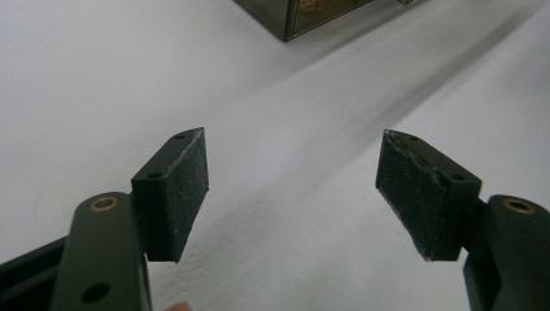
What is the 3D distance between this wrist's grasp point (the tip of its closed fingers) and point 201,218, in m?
0.062

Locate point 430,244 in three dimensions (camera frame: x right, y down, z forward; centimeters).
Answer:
(4.3, 2.4, 7.7)

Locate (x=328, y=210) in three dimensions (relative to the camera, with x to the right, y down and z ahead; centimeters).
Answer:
(2.8, 2.9, 14.7)

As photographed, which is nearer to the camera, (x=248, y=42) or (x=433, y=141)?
(x=433, y=141)

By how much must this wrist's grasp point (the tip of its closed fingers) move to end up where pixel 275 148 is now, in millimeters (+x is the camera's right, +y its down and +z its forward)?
(-4, 0, 55)

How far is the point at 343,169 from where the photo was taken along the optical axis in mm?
160

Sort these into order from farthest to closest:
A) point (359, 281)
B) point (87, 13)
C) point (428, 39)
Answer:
point (428, 39), point (87, 13), point (359, 281)

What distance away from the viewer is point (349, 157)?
0.164 m

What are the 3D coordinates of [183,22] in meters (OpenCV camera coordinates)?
(-0.068, -0.099, 0.209)

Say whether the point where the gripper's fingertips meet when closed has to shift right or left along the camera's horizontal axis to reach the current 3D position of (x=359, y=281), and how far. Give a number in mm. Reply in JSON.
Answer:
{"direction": "right", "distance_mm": 35}

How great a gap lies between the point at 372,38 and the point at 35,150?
0.771 ft

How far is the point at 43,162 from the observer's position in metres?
0.145

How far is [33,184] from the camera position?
0.139m

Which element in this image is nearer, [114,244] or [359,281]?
[114,244]

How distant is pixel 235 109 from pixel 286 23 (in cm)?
7.2

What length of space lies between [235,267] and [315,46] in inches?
6.45

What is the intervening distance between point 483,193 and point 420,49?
12.1cm

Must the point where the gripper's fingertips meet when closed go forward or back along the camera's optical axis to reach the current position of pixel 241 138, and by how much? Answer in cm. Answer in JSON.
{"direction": "forward", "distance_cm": 5.6}

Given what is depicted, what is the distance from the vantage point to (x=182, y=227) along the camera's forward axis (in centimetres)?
8.4

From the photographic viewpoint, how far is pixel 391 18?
0.237 metres

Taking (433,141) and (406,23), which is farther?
(406,23)

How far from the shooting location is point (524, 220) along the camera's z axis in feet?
0.209

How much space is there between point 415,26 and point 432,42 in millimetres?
21

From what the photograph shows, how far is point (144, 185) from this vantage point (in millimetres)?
73

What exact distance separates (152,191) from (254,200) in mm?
76

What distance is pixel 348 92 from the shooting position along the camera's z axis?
0.190m

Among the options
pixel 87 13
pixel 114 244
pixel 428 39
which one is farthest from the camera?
pixel 428 39
